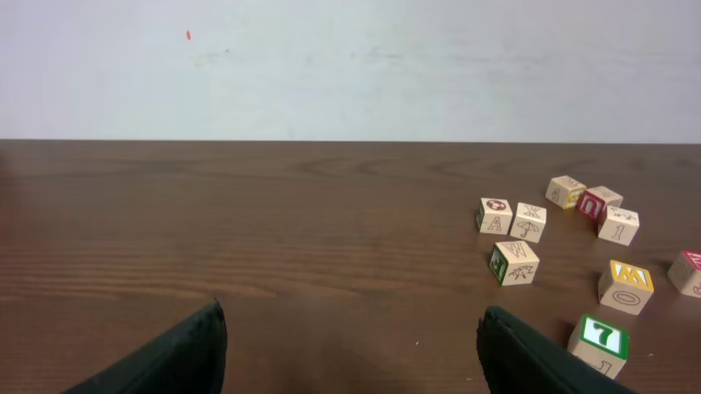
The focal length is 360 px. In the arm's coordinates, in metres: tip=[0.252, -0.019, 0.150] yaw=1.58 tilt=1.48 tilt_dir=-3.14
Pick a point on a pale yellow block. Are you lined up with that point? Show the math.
Pale yellow block: pixel (627, 289)
Going straight down, the gripper lands: below the image
Gap right in the image ≈ 0.242 m
Gap up in the image ≈ 0.153 m
Image right, in the arm's axes = (cos(yaw), sin(yaw)) = (cos(1.58), sin(1.58)) = (-0.009, 1.000)
Image up, in the arm's axes = (-sin(yaw), cos(yaw)) = (-1.000, -0.009)
Move = gap right * image right + gap up * image up = 0.242 * (-0.009, 1.000) + 0.153 * (-1.000, -0.009) = (-0.155, 0.241) m
Target = tip + move = (0.252, -0.019) + (-0.155, 0.241) = (0.097, 0.222) m
Distance to move = sqrt((-0.155)^2 + 0.241^2) = 0.287 m
Lined up (within 0.02 m)? 0.287 >= 0.02, so no
